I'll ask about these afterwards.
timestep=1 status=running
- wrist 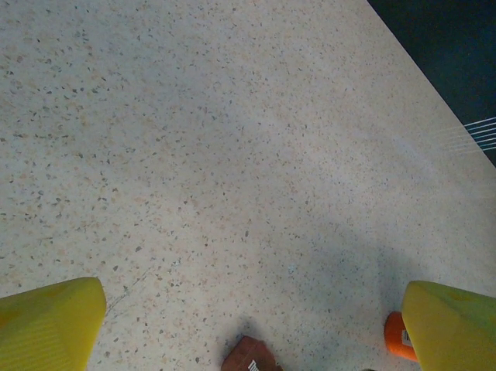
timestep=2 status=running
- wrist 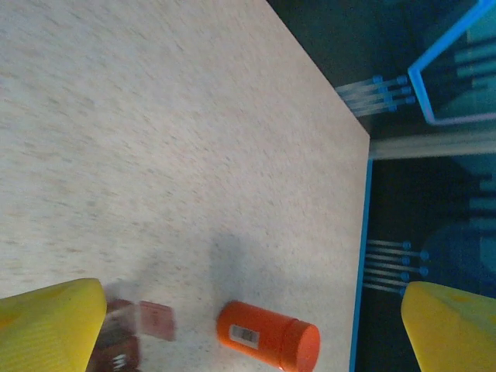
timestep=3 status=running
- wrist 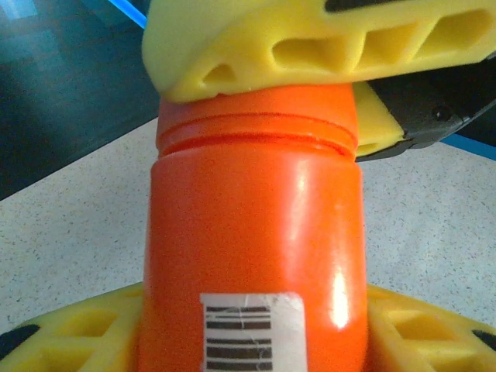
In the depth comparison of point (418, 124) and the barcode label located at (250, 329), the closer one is the barcode label located at (250, 329).
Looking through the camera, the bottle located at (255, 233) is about 51 mm away.
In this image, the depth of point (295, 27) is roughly 43 mm.
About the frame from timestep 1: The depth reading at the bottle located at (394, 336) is 364 mm.
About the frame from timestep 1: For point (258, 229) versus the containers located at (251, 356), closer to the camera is the containers located at (251, 356).
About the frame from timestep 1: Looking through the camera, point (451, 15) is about 448 mm away.
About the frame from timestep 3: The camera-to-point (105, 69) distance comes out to 464 mm.
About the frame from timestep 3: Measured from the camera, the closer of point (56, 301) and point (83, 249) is point (56, 301).
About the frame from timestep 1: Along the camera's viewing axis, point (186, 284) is 229 mm out.
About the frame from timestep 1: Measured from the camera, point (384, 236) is 402 mm away.
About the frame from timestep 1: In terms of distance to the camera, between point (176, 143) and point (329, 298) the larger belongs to point (329, 298).
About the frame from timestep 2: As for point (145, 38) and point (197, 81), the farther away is point (197, 81).
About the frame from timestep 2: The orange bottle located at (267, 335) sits 311 mm from the camera.
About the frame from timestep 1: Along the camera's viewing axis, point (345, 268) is 346 mm out.
